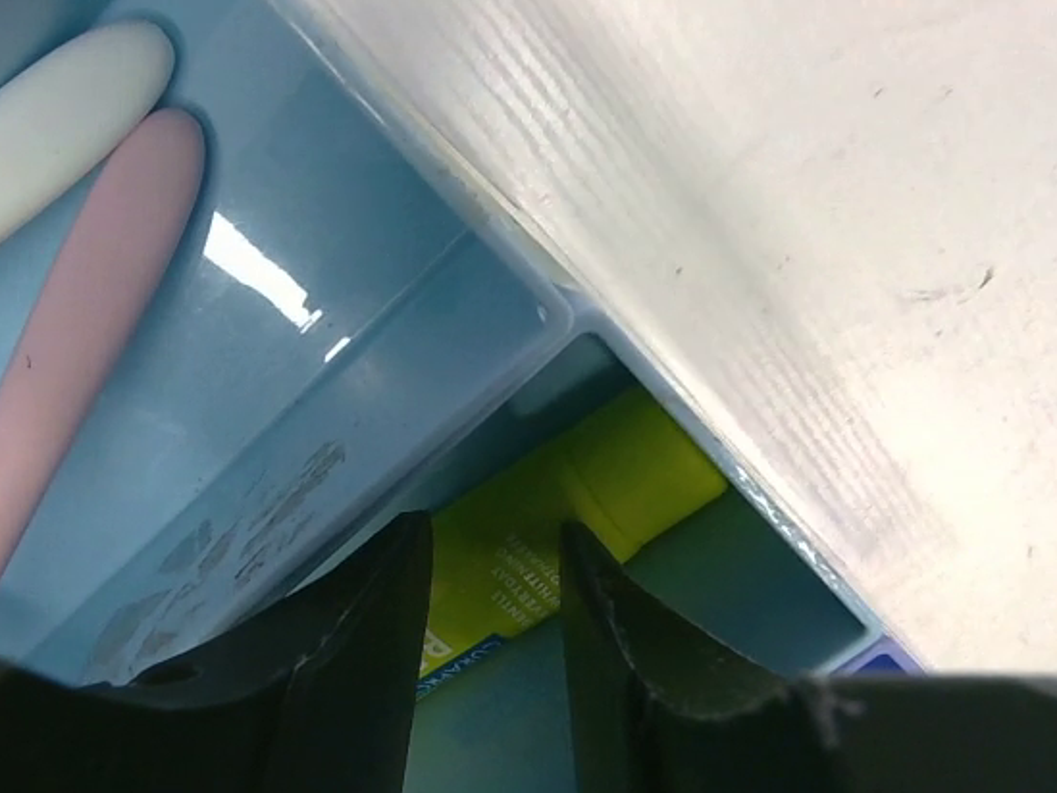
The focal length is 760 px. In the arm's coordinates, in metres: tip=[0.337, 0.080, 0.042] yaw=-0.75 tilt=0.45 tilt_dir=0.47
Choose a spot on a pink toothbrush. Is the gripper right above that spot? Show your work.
Pink toothbrush: at (108, 266)
Where the gripper would land: (483, 493)
Gap right in the picture ≈ -0.066 m
Gap up in the picture ≈ 0.050 m
Picture right, in the arm's axes = (cos(yaw), sin(yaw)) = (cos(-0.75), sin(-0.75)) = (0.732, -0.682)
Picture up, in the arm's axes = (-sin(yaw), cos(yaw)) = (0.682, 0.732)
Move = gap right × picture right + gap up × picture up = -0.066 × (0.732, -0.682) + 0.050 × (0.682, 0.732) = (-0.014, 0.082) m
Goal = tip + move = (0.337, 0.080) + (-0.014, 0.082) = (0.323, 0.162) m
Length of the move = √((-0.014)² + 0.082²) = 0.083 m
Lined up (within 0.02 m)? 0.083 ≥ 0.02, so no
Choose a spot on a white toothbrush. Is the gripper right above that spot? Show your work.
White toothbrush: at (45, 129)
Where the gripper would land: (483, 493)
Gap right in the picture ≈ -0.072 m
Gap up in the picture ≈ 0.074 m
Picture right, in the arm's axes = (cos(yaw), sin(yaw)) = (cos(-0.75), sin(-0.75)) = (0.732, -0.682)
Picture up, in the arm's axes = (-sin(yaw), cos(yaw)) = (0.682, 0.732)
Move = gap right × picture right + gap up × picture up = -0.072 × (0.732, -0.682) + 0.074 × (0.682, 0.732) = (-0.002, 0.103) m
Goal = tip + move = (0.337, 0.080) + (-0.002, 0.103) = (0.335, 0.183) m
Length of the move = √((-0.002)² + 0.103²) = 0.103 m
Lined up (within 0.02 m)? 0.103 ≥ 0.02, so no
